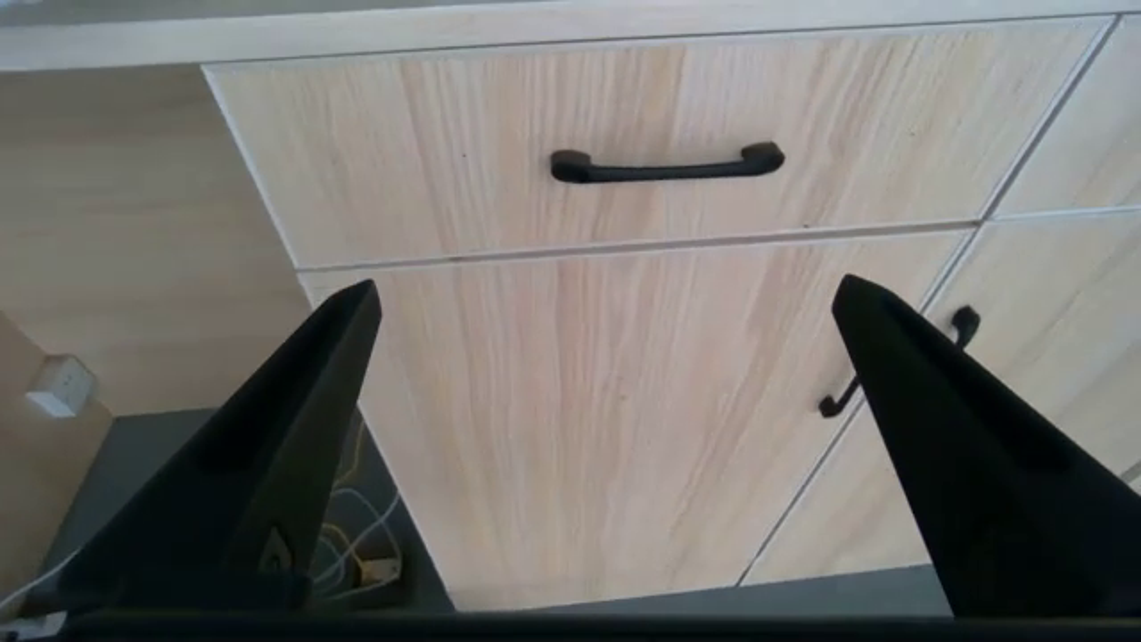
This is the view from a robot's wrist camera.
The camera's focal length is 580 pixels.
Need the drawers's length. About 46.4 cm.
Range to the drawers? Maybe 33.1 cm.
